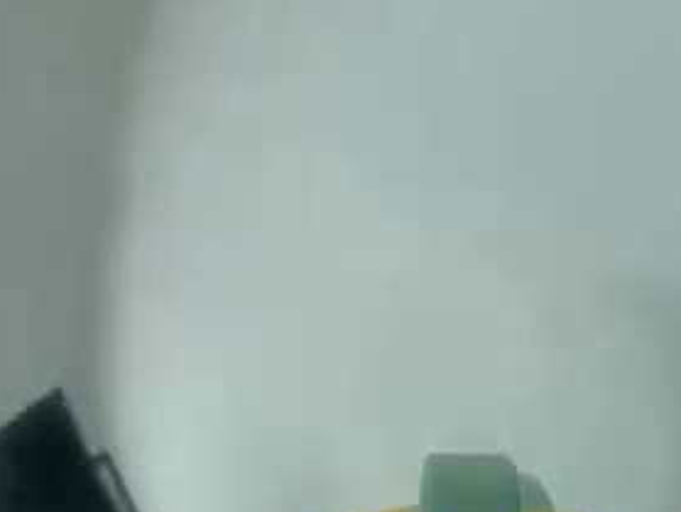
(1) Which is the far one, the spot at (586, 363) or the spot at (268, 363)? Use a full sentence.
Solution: Ranking the spot at (586, 363) and the spot at (268, 363) by depth, the farther comes out as the spot at (268, 363).
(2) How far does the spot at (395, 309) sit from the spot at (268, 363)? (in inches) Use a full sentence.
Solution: The segment joining the spot at (268, 363) and the spot at (395, 309) has a length of 14.3 inches.
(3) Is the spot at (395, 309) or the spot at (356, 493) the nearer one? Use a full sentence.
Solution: Looking at the spot at (395, 309) and the spot at (356, 493), the camera sits closer to the spot at (395, 309).
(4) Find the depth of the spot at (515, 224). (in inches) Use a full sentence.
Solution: The picture puts the spot at (515, 224) at a depth of 23.0 inches.
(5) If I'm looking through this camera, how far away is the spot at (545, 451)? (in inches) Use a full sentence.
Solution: The picture puts the spot at (545, 451) at a depth of 23.6 inches.
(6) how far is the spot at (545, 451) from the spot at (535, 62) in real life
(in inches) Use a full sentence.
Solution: Going straight from the spot at (535, 62) to the spot at (545, 451) covers 19.2 inches.
